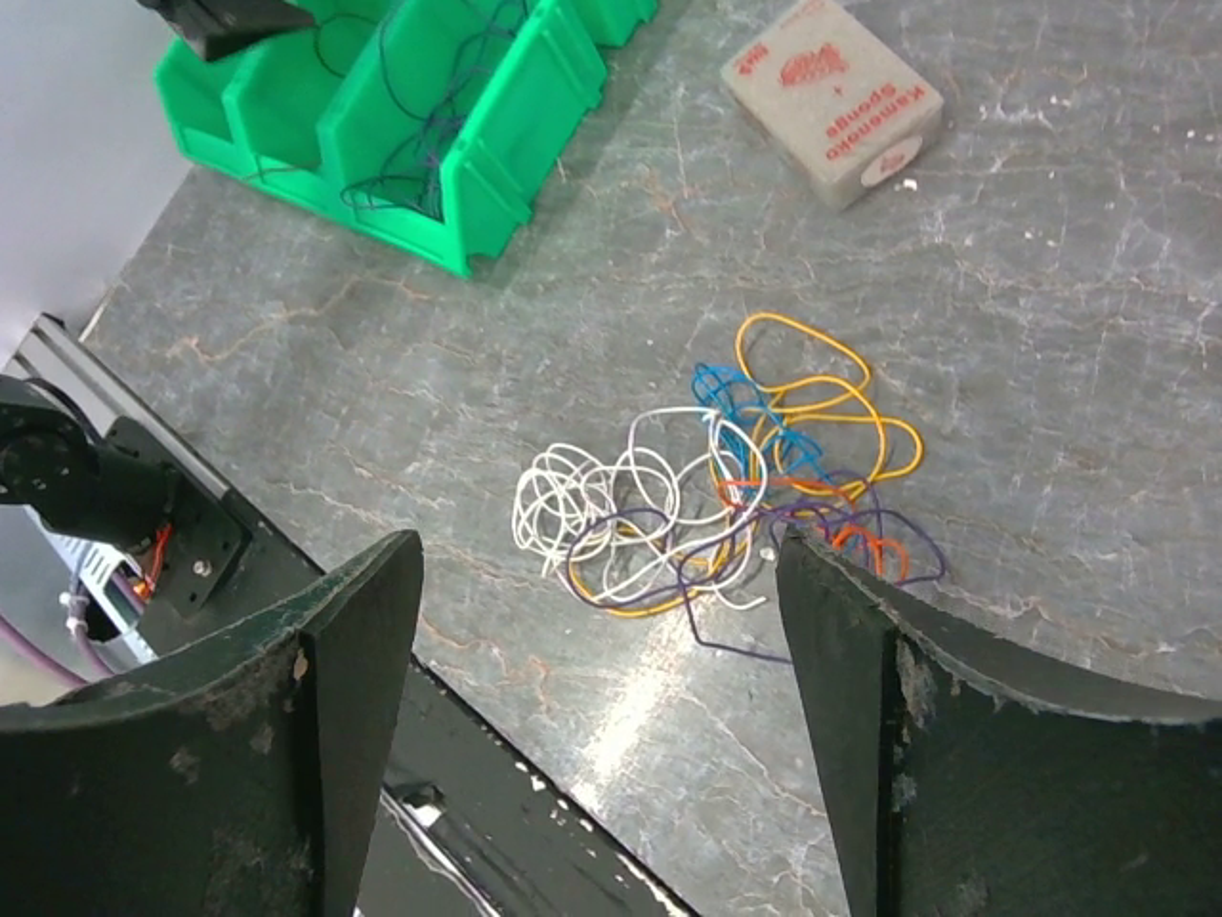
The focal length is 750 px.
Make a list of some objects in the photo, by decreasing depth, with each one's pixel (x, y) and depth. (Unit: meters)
- green plastic bin: [432, 130], 0.505 m
- dark cable: [407, 176], 0.502 m
- white cord: [632, 516], 0.388 m
- blue cord: [728, 390], 0.387 m
- white cardboard box: [848, 109], 0.375 m
- yellow cord: [852, 405], 0.358 m

